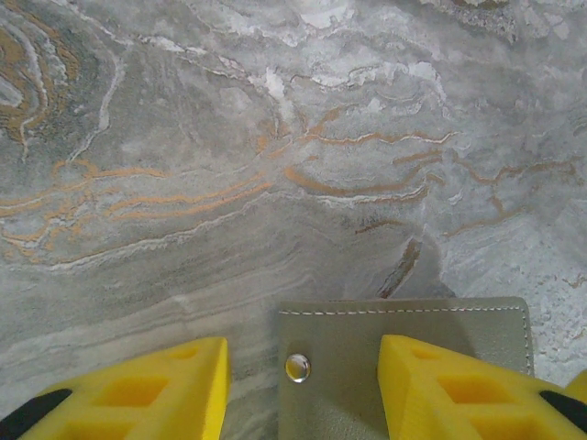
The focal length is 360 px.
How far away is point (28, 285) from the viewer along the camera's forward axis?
81 millimetres

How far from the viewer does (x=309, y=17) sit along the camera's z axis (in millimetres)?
118

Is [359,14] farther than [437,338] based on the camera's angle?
Yes

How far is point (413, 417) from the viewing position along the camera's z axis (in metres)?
0.067

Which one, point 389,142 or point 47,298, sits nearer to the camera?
point 47,298

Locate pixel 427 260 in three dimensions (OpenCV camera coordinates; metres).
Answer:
(0.045, 0.014, 0.123)

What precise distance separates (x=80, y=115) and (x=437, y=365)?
101 millimetres

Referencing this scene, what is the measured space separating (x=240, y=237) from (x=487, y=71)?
124 millimetres

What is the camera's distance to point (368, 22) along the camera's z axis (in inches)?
4.98

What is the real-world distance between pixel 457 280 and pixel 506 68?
95 millimetres

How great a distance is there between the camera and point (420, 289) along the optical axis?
121 millimetres

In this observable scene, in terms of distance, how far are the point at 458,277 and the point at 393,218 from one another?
1.30 inches

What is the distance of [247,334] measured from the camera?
3.85 inches

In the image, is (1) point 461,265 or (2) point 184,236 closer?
(2) point 184,236

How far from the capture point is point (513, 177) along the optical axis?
144mm

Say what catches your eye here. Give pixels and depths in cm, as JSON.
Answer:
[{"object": "snap", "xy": [296, 367], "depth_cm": 9.0}, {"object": "marble table", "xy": [275, 137], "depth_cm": 10.8}, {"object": "card holder", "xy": [336, 390], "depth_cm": 9.2}]

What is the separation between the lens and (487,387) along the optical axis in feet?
0.222

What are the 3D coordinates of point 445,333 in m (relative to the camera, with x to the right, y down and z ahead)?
(0.042, 0.032, 0.102)
